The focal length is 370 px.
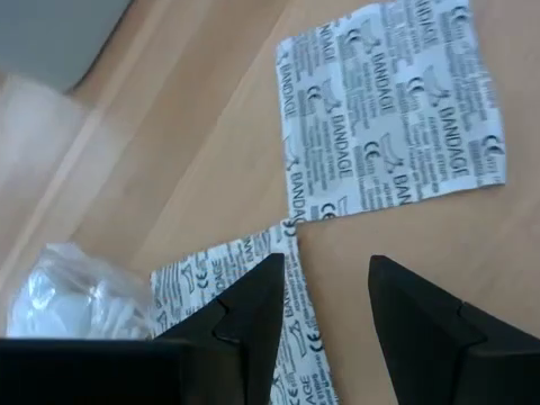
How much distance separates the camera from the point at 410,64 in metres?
0.144

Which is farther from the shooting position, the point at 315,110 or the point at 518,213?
the point at 315,110

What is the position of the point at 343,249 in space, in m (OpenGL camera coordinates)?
(0.029, -0.018, -0.142)

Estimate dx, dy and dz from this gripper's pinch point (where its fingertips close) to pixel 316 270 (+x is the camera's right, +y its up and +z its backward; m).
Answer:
(0.002, -0.007, -0.037)

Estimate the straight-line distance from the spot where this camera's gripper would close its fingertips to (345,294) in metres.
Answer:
0.035

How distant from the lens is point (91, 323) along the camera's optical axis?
0.171 metres

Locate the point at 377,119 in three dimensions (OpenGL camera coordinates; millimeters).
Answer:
(44, 34, -146)

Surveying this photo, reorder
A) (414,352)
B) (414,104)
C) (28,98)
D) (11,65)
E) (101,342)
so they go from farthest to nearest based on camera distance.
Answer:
(28,98)
(11,65)
(414,104)
(414,352)
(101,342)

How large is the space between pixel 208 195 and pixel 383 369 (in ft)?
0.351

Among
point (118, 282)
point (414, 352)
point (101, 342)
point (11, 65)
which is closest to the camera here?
point (101, 342)

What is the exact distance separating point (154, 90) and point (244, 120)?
68mm

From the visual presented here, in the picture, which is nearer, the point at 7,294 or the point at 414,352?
the point at 414,352

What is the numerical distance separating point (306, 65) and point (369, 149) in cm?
5.2

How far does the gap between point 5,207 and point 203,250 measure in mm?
170

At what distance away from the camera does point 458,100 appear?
0.435 ft

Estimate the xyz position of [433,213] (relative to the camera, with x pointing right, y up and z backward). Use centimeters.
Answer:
(6.0, -0.4, -12.9)

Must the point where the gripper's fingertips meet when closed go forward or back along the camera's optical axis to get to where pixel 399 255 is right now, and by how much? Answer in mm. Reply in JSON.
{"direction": "forward", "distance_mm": 23}

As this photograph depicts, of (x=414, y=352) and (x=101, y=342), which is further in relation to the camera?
(x=414, y=352)

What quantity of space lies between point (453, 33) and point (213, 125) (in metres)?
0.115

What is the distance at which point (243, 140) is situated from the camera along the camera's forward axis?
0.574 ft

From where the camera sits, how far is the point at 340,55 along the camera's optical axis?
0.160 m

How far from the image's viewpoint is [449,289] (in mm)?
121

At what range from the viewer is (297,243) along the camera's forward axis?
0.491ft

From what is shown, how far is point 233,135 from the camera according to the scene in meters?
0.178

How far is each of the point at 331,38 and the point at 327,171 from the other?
63 millimetres

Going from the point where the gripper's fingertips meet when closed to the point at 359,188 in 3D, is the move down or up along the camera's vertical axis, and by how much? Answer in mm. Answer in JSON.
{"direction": "up", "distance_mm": 26}

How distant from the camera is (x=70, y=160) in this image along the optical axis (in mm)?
233
